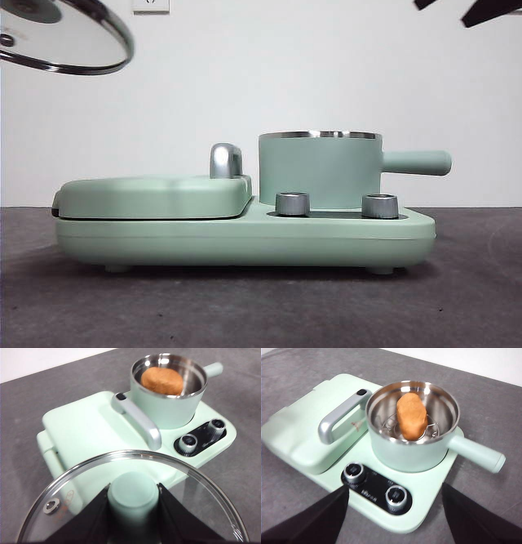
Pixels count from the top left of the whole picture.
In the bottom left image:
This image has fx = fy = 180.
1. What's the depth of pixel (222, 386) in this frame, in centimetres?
Around 59.8 centimetres.
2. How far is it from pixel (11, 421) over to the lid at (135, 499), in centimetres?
Around 50.6 centimetres.
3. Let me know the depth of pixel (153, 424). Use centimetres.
Around 31.3 centimetres.
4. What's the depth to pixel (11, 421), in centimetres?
Around 48.2 centimetres.
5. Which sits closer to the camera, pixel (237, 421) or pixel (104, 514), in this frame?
Pixel (104, 514).
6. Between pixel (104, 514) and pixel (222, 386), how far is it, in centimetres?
Around 63.1 centimetres.
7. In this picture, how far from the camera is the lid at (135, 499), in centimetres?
Around 9.8 centimetres.
